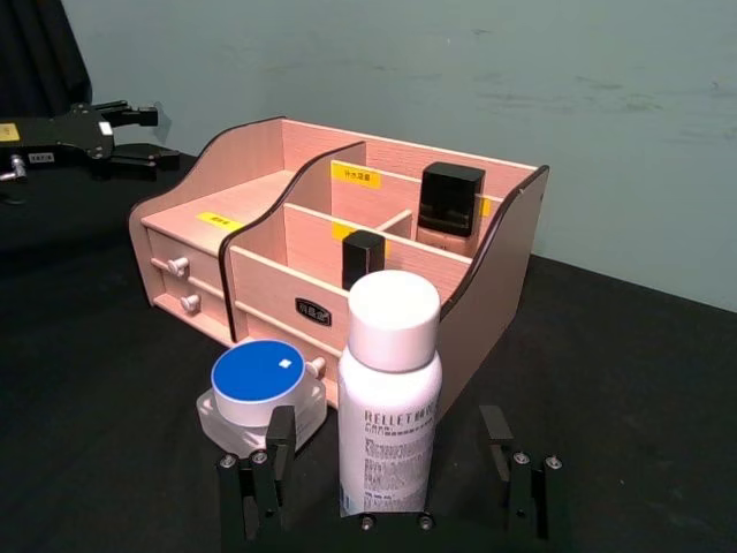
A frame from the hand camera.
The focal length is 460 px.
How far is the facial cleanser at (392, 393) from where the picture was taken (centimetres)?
From the lens, the facial cleanser at (392, 393) is about 17.1 cm away.
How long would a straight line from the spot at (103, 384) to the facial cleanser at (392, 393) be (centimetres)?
The Euclidean distance from the spot at (103, 384) to the facial cleanser at (392, 393) measures 25.2 cm.
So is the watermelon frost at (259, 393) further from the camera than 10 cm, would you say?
Yes
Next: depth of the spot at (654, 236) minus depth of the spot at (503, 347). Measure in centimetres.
The extra depth of the spot at (654, 236) over the spot at (503, 347) is 8.1 cm.
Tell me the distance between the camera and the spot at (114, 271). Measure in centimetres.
The spot at (114, 271) has a depth from the camera of 46.1 cm.
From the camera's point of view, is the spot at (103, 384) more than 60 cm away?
No
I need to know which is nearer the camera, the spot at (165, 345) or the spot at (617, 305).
Between the spot at (165, 345) and the spot at (617, 305), the one that comes first in depth is the spot at (165, 345).
